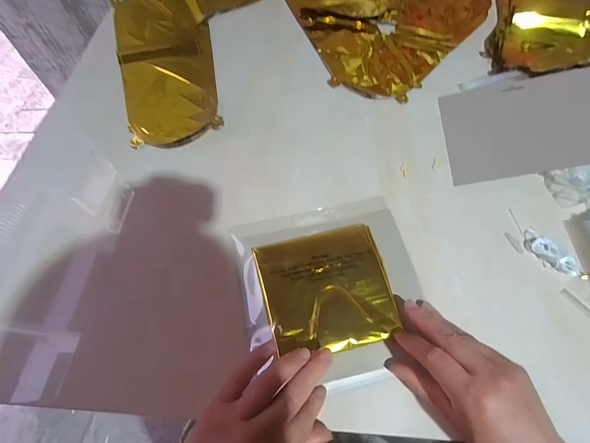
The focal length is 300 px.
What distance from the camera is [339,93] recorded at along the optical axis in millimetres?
459

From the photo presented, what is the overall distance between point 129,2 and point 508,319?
0.730 metres

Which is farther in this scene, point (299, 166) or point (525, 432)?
point (299, 166)

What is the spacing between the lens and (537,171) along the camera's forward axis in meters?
0.408

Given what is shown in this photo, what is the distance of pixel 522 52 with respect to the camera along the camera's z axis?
19.36 inches

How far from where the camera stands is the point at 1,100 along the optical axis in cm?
168.0

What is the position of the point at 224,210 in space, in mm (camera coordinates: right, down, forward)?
(-84, -13, 358)

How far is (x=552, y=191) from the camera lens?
0.402m

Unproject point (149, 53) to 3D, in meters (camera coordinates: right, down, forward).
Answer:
(-0.227, -0.263, 0.469)

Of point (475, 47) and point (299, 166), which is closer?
point (299, 166)

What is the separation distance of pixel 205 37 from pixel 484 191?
485mm

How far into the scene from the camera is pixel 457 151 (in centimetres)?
42.0

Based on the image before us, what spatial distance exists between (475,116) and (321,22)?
30.7 cm

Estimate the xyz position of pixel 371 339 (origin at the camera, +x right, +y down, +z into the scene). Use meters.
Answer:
(0.075, 0.115, 0.294)

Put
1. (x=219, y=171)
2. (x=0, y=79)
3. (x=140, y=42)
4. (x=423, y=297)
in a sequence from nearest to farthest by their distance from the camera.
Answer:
(x=423, y=297), (x=219, y=171), (x=140, y=42), (x=0, y=79)

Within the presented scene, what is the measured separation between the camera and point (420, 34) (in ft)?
1.721

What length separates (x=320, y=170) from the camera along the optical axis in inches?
15.83

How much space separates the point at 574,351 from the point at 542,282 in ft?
0.241

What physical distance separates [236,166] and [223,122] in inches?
2.79

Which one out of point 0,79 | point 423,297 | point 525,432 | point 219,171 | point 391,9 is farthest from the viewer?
point 0,79

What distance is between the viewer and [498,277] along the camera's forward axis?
0.348 m

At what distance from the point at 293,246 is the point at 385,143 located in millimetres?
207

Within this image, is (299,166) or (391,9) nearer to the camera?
(299,166)
